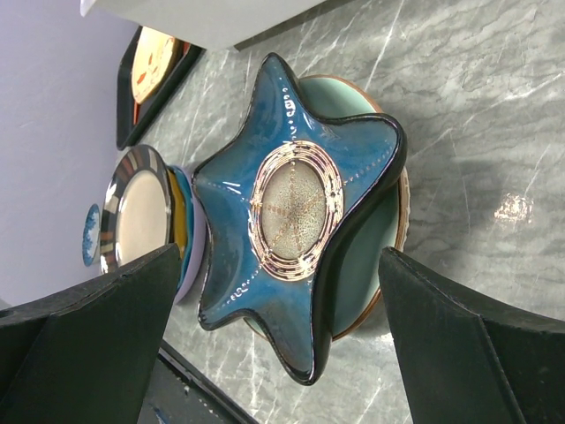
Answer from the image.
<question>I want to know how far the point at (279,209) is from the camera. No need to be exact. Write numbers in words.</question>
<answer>two hundred seventy-three millimetres</answer>
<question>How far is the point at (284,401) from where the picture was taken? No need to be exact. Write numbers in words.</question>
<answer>three hundred two millimetres</answer>
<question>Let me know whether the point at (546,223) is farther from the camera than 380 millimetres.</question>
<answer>no</answer>
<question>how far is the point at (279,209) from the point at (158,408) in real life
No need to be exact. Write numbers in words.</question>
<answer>three hundred seventy-seven millimetres</answer>
